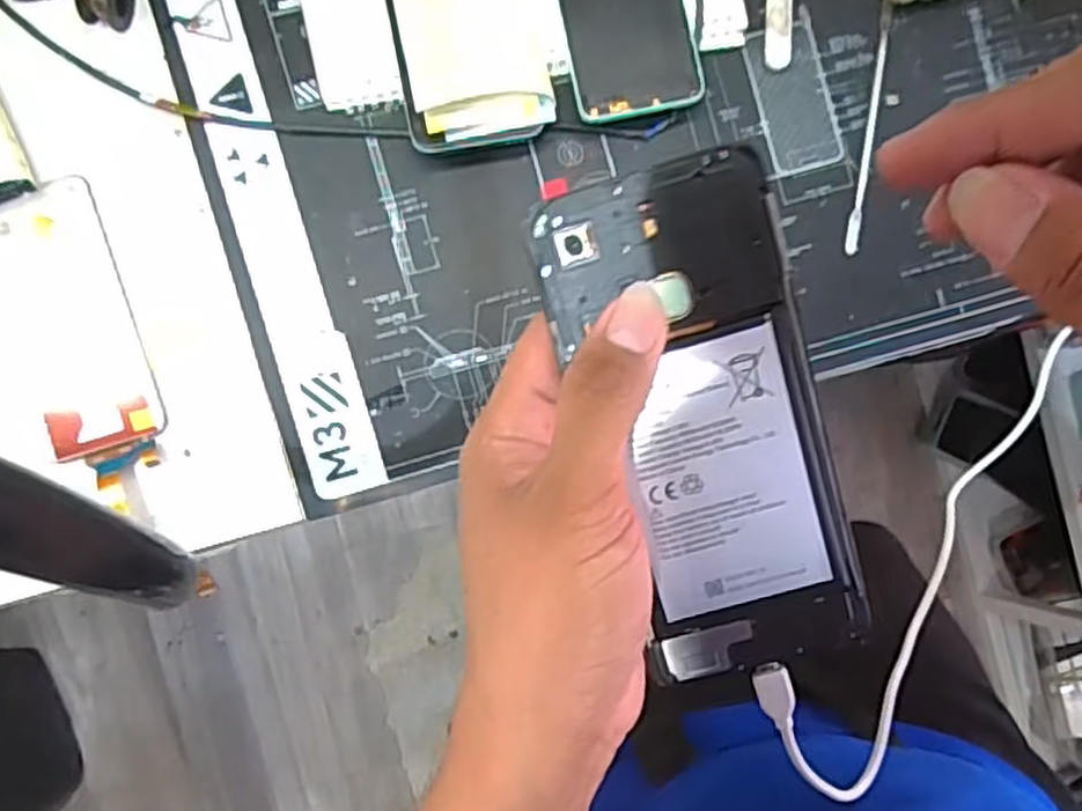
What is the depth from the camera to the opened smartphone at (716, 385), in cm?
25.6
